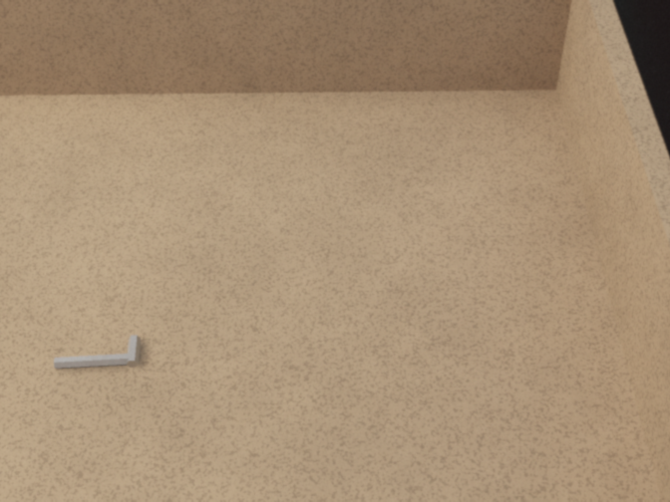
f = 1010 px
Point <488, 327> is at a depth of 16.7 inches.
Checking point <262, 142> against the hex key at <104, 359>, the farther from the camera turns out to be point <262, 142>.
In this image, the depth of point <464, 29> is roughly 20.3 inches.
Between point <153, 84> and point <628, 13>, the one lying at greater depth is point <628, 13>.
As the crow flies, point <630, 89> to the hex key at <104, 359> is 9.5 inches.
